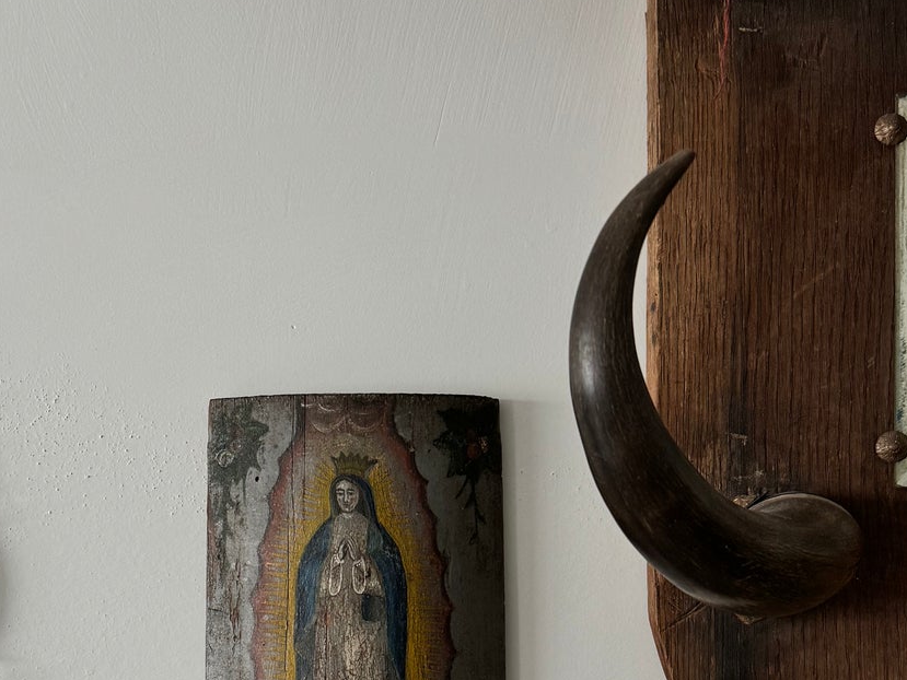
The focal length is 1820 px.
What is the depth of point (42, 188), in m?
1.206
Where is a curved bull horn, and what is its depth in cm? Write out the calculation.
Pixel: (657, 467)
Edges: (585, 265), (775, 614)
Size in the image = √((775 - 585)² + (614 - 265)²) = 397 px
Actual size ≈ 21.2 cm
Distance = focal length · actual size / size in the image = 1820 · 21.2 / 397 = 97.2 cm
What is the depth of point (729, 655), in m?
1.122
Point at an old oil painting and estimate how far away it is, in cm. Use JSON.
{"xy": [358, 636], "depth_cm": 115.3}
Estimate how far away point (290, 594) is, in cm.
116.1
